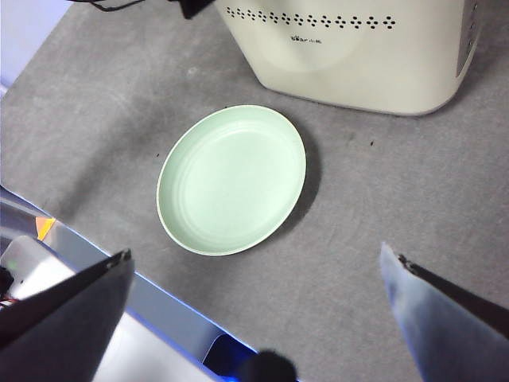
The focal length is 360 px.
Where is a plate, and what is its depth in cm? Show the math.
Position in the image: (231, 182)
Opposite edges: (172, 239), (289, 122)
Span in the image = sqrt((289 - 172)^2 + (239 - 122)^2) = 165 px
Actual span ≈ 19.7 cm
Distance from the camera = focal length * actual span / span in the image = 360 * 19.7 / 165 = 43.0 cm
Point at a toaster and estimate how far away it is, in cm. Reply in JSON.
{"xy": [384, 56], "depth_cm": 31.4}
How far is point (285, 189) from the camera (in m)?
0.412
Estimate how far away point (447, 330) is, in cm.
9.7
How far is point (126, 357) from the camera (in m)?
0.415
